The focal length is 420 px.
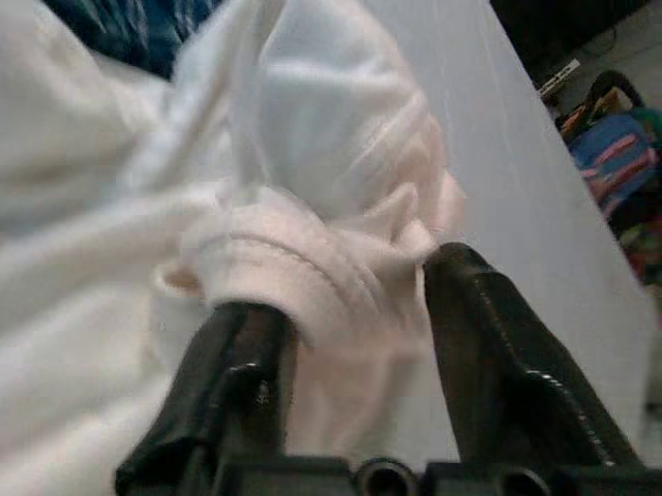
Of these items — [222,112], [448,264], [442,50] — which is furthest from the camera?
[442,50]

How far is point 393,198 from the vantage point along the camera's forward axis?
0.331 ft

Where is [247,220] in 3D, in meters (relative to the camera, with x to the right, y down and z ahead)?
(-0.016, -0.004, 0.081)

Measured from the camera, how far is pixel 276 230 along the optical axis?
79 millimetres

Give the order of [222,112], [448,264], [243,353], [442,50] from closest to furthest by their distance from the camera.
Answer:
1. [243,353]
2. [448,264]
3. [222,112]
4. [442,50]

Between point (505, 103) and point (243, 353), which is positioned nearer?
point (243, 353)

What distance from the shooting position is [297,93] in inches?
4.11

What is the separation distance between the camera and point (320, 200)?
10.1 cm

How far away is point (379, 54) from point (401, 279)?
55 millimetres

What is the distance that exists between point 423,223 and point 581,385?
0.056 meters

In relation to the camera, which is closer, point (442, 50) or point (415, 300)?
point (415, 300)

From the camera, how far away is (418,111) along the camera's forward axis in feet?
0.347

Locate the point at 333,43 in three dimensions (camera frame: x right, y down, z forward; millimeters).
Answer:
(1, -49, 102)

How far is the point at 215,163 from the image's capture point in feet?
0.426

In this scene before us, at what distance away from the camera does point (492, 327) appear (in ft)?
0.223

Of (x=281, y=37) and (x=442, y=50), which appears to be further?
(x=442, y=50)

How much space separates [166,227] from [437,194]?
2.96 inches

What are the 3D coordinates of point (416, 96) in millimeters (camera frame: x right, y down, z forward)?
(22, -37, 106)

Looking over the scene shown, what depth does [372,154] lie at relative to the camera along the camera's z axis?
10.0 cm

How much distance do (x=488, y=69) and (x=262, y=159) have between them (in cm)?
49.1

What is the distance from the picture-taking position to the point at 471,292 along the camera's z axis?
0.077 meters

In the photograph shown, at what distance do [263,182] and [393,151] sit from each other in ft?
0.110

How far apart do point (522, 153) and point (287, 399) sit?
48.3 cm
